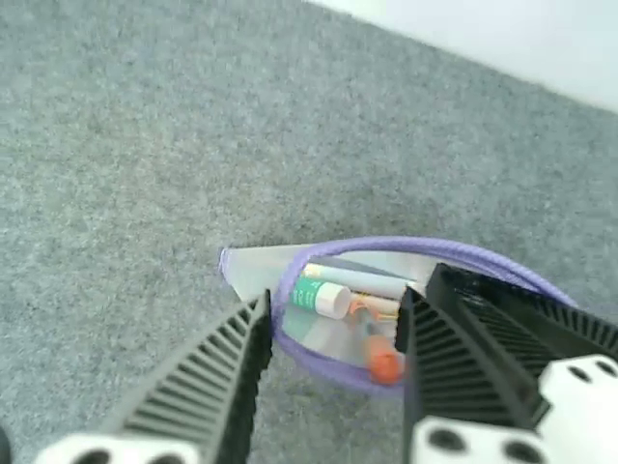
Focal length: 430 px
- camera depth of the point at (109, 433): 0.077 metres
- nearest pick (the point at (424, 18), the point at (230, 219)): the point at (230, 219)
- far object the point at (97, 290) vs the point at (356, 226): the point at (356, 226)
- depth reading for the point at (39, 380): 0.283 metres
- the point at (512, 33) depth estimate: 0.414 metres
